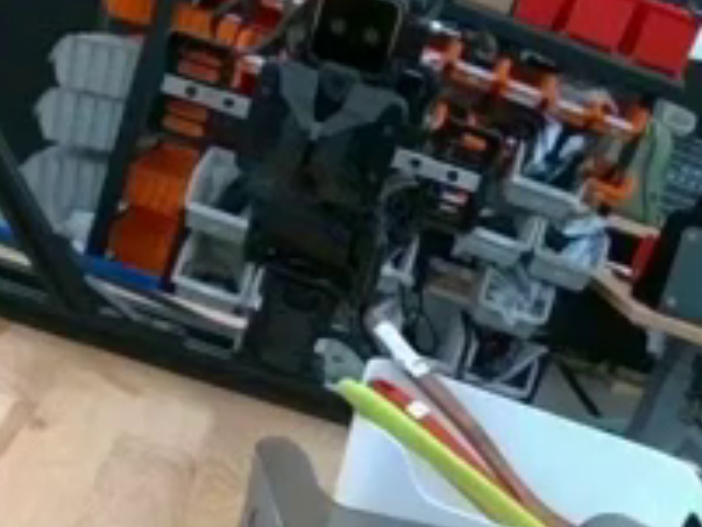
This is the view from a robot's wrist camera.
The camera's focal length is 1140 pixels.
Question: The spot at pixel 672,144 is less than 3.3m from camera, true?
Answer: Yes

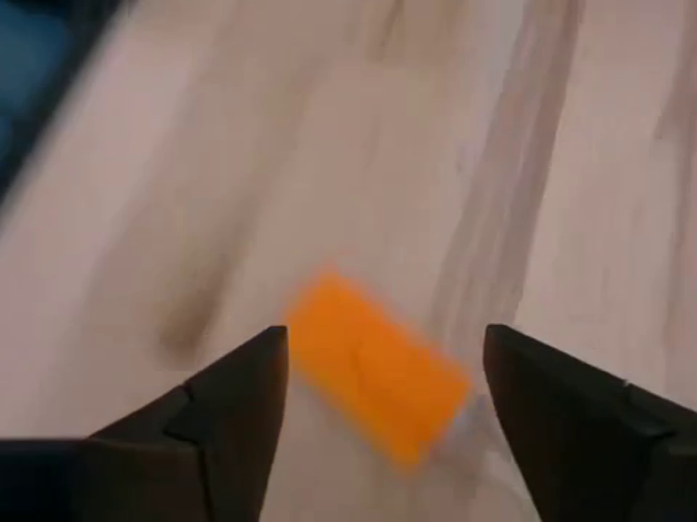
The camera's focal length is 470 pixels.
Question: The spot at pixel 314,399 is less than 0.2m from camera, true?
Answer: Yes

